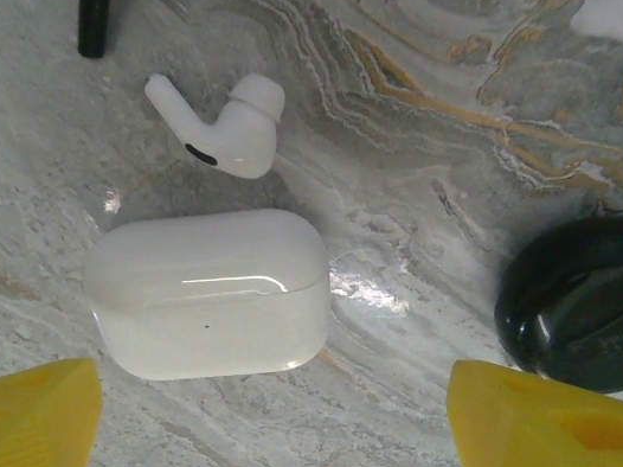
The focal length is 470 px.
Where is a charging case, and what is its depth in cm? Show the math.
Position in the image: (222, 294)
Opposite edges: (92, 306), (328, 285)
Size in pixels = sqrt((328 - 92)^2 + (306 - 285)^2) = 237 px
True size ≈ 5.9 cm
Distance = focal length * true size / size in pixels = 470 * 5.9 / 237 = 11.7 cm
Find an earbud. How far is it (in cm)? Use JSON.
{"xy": [237, 145], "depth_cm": 10.4}
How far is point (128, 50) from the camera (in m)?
0.108
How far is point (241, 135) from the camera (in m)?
0.104
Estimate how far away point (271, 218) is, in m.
0.115
